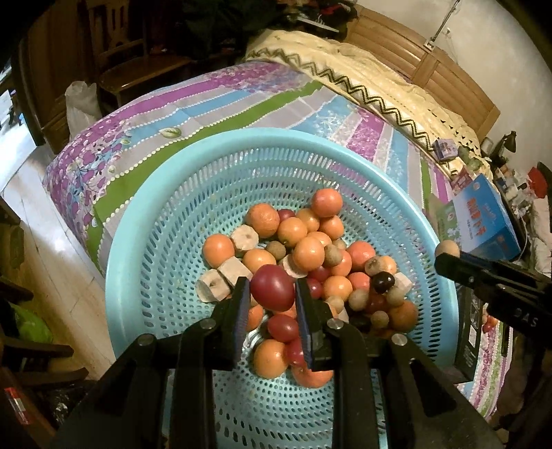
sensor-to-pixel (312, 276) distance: 245 mm
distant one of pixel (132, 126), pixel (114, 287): pixel (132, 126)
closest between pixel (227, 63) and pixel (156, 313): pixel (156, 313)
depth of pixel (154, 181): 142 mm
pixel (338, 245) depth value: 284 mm
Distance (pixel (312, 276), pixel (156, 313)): 174 mm
